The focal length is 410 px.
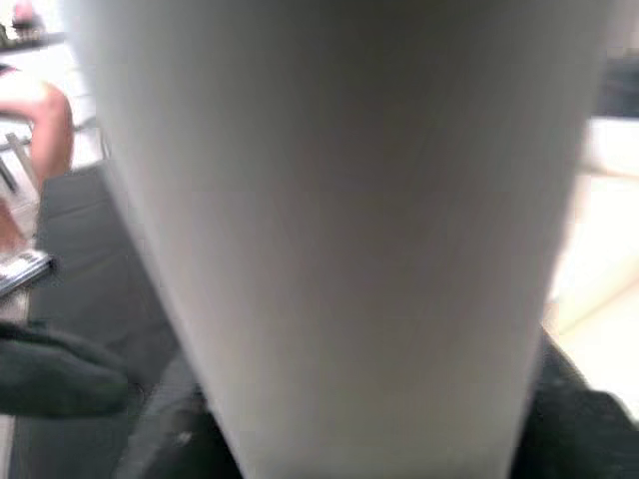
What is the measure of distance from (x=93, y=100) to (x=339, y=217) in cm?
3.1

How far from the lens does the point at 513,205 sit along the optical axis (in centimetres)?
4.6

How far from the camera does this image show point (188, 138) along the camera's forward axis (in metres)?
0.04

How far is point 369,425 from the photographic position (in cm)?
6.0

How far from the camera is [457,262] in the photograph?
0.05 meters

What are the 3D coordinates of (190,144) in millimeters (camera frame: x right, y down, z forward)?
(-14, -10, 44)

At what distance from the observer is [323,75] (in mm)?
39

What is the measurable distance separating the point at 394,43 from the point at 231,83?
0.02m

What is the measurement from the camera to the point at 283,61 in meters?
0.04

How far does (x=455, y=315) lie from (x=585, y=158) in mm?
25

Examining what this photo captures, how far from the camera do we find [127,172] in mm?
49

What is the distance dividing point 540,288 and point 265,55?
0.147ft

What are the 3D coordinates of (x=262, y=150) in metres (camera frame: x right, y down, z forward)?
(-0.006, -0.009, 0.043)

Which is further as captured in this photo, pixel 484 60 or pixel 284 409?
pixel 284 409

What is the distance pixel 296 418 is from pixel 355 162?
41 millimetres

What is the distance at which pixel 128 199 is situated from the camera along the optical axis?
0.05 metres

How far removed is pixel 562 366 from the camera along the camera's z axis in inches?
2.70

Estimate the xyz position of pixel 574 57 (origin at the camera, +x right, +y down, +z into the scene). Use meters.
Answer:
(0.026, -0.018, 0.041)

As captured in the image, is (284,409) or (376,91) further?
(284,409)
